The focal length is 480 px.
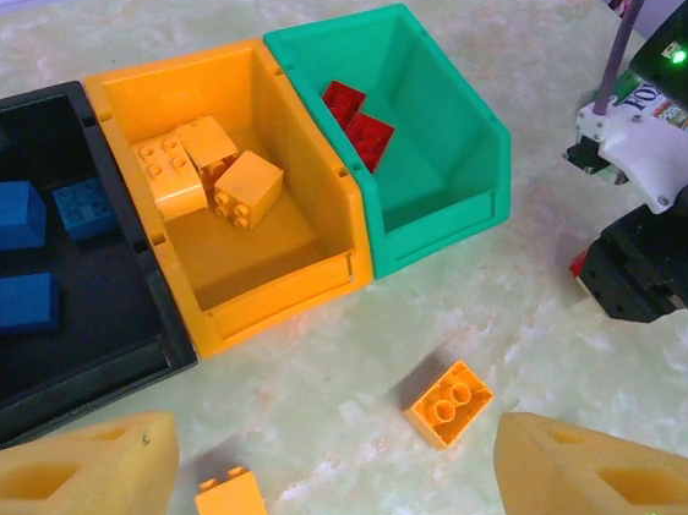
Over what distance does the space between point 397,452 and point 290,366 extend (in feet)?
0.283

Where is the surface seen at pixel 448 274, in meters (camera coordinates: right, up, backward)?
(0.079, -0.013, -0.366)

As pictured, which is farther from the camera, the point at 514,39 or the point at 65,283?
the point at 514,39

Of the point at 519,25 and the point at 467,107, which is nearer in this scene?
the point at 467,107

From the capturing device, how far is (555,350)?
0.356 m

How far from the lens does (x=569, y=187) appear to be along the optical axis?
16.83 inches

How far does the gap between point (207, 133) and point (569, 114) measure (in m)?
0.345

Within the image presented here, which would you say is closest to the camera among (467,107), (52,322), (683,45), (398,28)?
(683,45)

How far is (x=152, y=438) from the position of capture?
0.269 ft

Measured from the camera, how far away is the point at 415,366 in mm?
331

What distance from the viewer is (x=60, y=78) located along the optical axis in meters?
0.377

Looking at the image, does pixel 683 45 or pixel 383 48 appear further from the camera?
pixel 383 48

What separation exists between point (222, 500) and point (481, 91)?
0.405m

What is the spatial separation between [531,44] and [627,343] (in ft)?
1.044

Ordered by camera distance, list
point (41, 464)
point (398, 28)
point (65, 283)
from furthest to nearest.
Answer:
point (398, 28) → point (65, 283) → point (41, 464)

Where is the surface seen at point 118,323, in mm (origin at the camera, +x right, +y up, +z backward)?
(-144, -42, -302)

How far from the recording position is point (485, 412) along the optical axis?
1.068 feet

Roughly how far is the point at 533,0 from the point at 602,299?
37.8 centimetres

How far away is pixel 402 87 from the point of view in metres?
0.400

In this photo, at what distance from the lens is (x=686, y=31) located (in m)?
0.216

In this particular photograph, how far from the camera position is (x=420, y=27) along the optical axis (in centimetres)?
36.4

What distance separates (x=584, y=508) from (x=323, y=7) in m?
0.496

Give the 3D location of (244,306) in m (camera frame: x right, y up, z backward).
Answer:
(-0.058, -0.029, -0.280)
